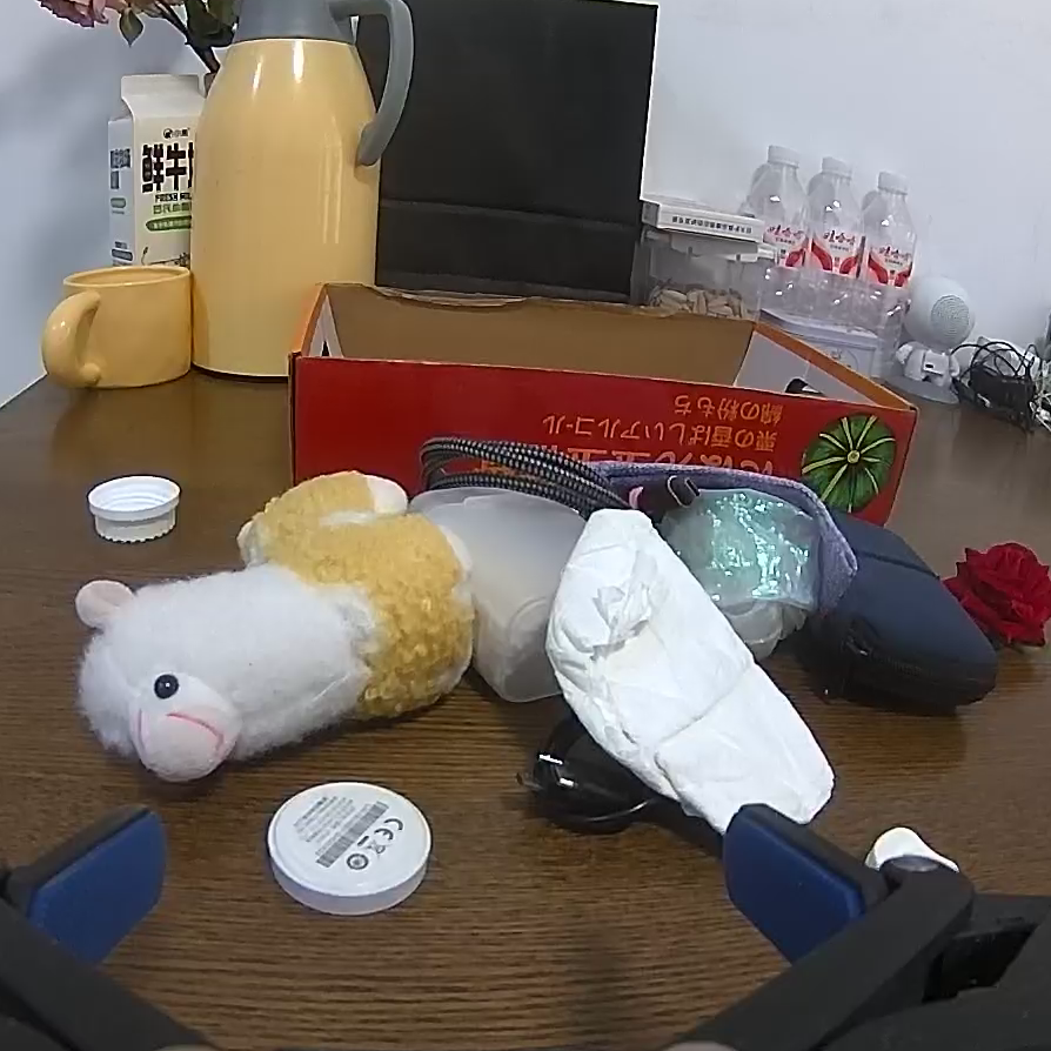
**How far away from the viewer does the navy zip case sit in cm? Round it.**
~28 cm

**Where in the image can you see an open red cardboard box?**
(606, 421)

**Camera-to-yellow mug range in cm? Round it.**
~56 cm

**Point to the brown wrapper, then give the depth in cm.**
Not visible

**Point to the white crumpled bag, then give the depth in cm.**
(676, 669), 25 cm

